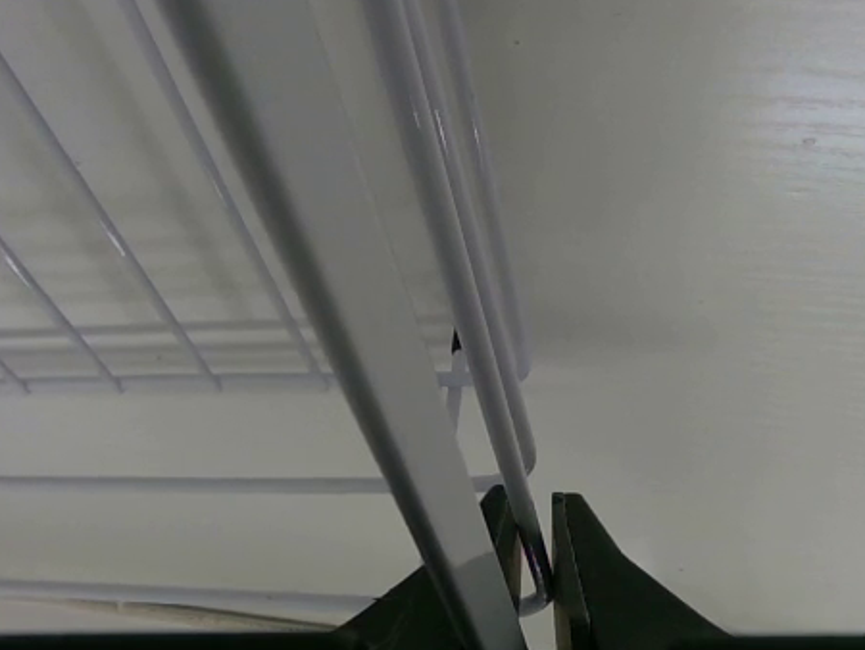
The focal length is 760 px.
The depth of the dish rack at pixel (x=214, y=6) is 44 millimeters.
To line up with the dish rack, the gripper must shift left.
